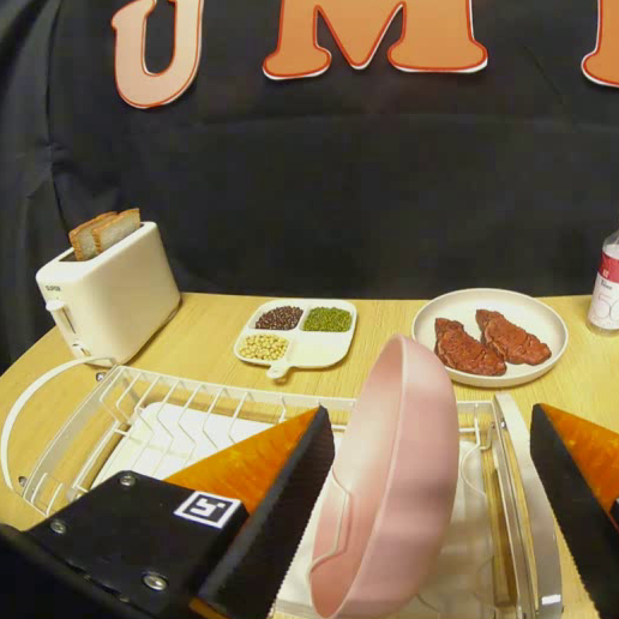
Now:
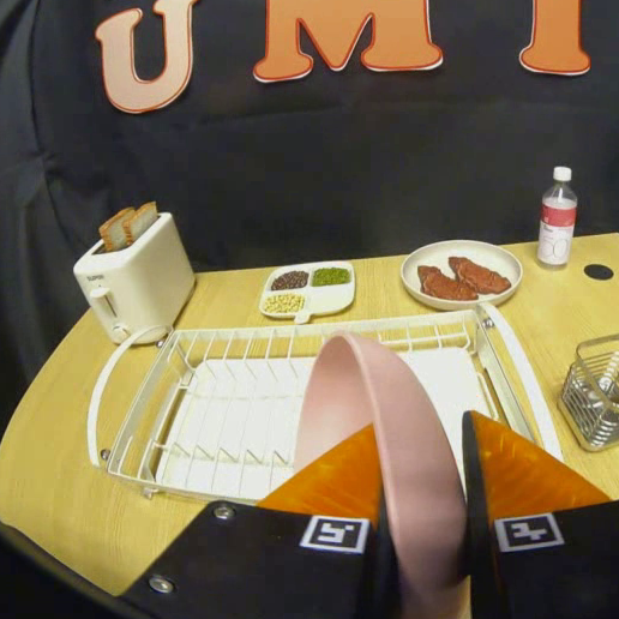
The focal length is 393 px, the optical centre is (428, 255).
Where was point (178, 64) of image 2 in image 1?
[185, 55]
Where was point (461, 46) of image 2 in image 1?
[509, 46]
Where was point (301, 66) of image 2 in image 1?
[317, 62]
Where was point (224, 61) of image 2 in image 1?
[234, 54]
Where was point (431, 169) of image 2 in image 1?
[467, 197]
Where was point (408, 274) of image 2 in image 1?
[422, 327]
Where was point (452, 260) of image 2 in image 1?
[481, 315]
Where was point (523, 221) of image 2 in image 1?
[576, 272]
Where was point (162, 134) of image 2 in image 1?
[168, 133]
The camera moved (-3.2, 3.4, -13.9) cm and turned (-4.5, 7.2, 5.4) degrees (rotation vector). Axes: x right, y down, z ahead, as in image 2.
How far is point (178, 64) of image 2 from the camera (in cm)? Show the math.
In image 1: (185, 55)
Lens distortion: too large to triangulate
Estimated depth ≈ 54.5 cm
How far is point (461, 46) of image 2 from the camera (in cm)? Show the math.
In image 1: (509, 46)
Lens distortion: too large to triangulate
Estimated depth ≈ 60.6 cm
